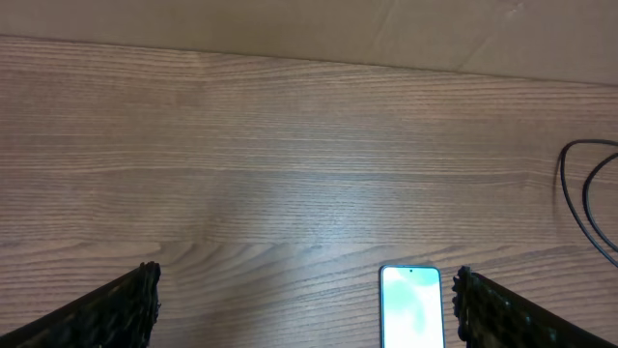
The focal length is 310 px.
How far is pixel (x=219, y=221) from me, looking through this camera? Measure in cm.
37.6 cm.
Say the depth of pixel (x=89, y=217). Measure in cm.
35.8 cm.
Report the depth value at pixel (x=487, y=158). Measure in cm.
44.5 cm.
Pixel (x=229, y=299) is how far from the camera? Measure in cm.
35.6 cm.
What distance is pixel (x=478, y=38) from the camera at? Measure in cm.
40.7 cm.
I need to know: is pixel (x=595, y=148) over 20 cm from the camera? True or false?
True.
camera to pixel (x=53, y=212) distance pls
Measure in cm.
35.5 cm.
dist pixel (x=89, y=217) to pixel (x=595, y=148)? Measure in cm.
70.5 cm.
